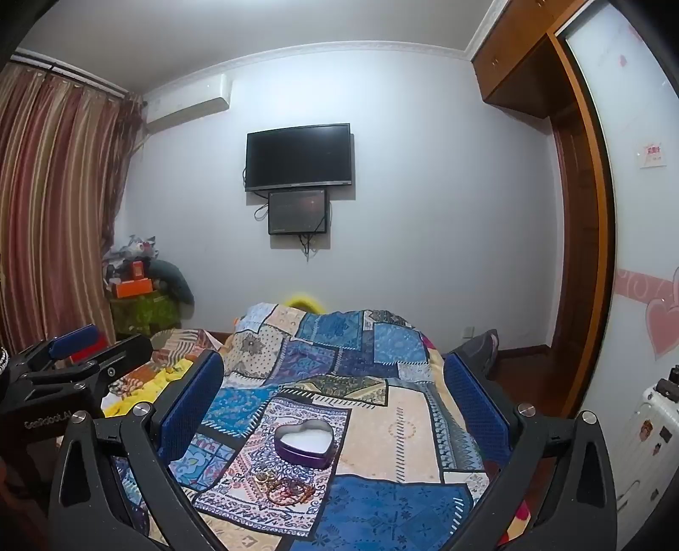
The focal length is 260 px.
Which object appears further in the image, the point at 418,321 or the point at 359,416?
the point at 418,321

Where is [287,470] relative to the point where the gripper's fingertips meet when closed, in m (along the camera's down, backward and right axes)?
(0.255, -0.192, -0.068)

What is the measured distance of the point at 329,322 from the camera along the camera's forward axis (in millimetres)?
1064

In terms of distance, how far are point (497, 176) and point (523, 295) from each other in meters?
0.920

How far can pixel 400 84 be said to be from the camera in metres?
1.483

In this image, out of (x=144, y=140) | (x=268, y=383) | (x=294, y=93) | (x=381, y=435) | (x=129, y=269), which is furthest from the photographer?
(x=144, y=140)

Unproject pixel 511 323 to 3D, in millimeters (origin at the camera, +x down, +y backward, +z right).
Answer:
(336, -1673, 1409)

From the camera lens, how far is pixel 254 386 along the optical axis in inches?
27.78

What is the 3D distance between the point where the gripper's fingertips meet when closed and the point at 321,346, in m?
0.840

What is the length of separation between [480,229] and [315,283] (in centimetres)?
122.0

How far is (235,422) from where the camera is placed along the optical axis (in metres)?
0.433

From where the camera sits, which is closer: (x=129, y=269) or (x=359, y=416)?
(x=359, y=416)

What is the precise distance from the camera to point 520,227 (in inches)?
60.82

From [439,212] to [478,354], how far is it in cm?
97.0

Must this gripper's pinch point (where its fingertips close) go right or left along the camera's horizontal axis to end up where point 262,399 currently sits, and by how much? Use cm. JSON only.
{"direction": "left", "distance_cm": 15.2}

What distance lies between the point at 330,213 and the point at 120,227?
1.953m

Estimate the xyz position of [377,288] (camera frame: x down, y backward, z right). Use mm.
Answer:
(50, -1738, 315)

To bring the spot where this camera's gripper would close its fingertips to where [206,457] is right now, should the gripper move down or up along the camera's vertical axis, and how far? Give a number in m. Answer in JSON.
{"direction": "down", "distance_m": 0.254}

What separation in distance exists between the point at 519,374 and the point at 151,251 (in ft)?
9.638

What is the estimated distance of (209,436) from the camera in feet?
1.202

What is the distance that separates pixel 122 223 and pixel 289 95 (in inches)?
73.57

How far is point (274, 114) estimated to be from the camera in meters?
1.617

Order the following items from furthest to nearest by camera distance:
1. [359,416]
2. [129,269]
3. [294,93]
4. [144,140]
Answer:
1. [144,140]
2. [294,93]
3. [129,269]
4. [359,416]

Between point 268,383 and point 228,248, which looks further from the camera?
point 228,248

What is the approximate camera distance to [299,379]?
0.677 m

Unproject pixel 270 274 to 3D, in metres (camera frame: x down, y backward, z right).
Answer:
(-0.045, -1.801, -0.423)

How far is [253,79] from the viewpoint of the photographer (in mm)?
1577
